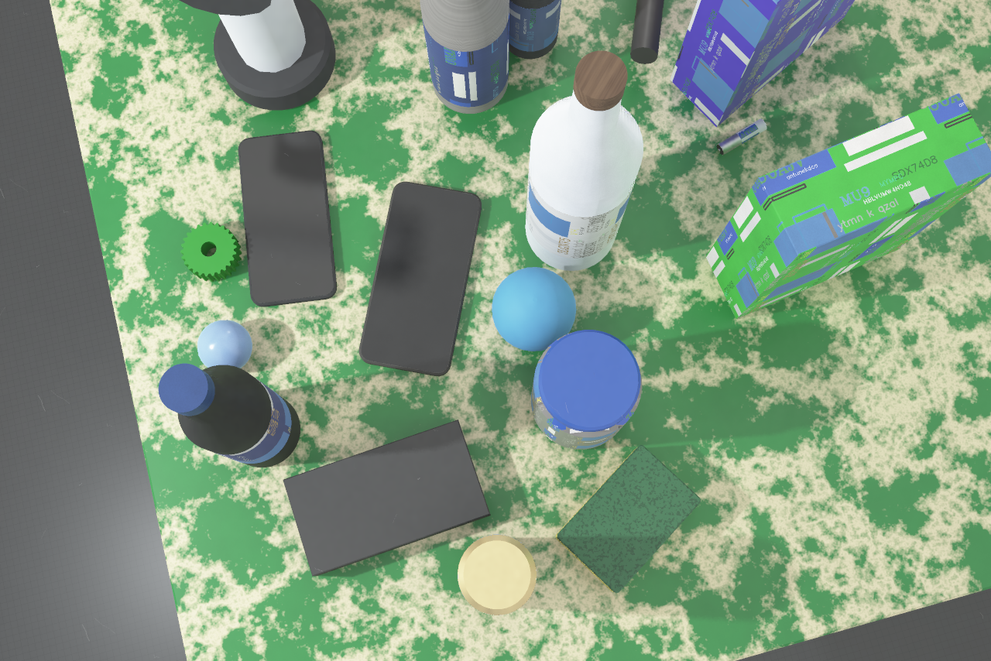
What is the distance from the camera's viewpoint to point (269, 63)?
35.96 inches

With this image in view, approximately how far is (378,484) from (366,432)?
0.173 feet

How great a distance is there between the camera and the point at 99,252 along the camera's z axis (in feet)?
6.10

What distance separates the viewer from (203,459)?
903 mm

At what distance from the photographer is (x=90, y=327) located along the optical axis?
183.4cm

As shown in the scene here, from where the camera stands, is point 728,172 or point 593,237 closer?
point 593,237

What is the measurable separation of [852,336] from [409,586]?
409mm

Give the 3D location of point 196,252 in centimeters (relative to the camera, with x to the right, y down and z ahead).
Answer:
(-24.3, -6.3, 91.7)

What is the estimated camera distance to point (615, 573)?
2.800ft

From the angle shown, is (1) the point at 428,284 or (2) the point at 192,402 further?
(1) the point at 428,284

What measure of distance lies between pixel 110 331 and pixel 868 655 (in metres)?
1.30

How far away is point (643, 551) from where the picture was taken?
0.86 metres

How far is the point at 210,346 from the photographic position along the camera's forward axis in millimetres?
879

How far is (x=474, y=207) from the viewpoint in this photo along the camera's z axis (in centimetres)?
93.4

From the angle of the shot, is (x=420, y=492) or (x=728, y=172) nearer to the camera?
(x=420, y=492)

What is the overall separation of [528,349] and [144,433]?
317 mm

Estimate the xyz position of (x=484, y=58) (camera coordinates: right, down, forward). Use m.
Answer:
(-0.009, -0.208, 0.860)
